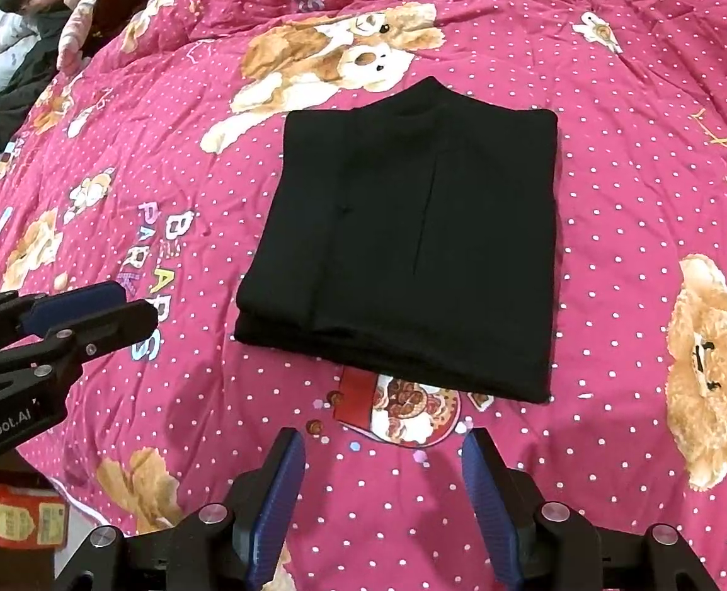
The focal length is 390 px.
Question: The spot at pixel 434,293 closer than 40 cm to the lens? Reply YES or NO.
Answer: YES

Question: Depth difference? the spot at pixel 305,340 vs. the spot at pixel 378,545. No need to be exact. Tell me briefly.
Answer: 5 cm more distance.

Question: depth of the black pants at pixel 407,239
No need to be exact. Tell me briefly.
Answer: It's roughly 25 cm from the lens.

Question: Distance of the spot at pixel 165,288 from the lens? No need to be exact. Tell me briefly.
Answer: Around 31 cm.

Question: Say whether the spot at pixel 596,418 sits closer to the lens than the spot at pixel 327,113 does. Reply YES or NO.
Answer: YES

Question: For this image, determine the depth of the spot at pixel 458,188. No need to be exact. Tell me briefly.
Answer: Approximately 25 cm.

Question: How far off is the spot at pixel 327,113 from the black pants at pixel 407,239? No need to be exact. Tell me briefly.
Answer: Straight line: 13 cm.

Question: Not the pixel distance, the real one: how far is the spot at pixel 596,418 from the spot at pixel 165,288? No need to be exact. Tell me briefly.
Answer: Just about 34 cm.

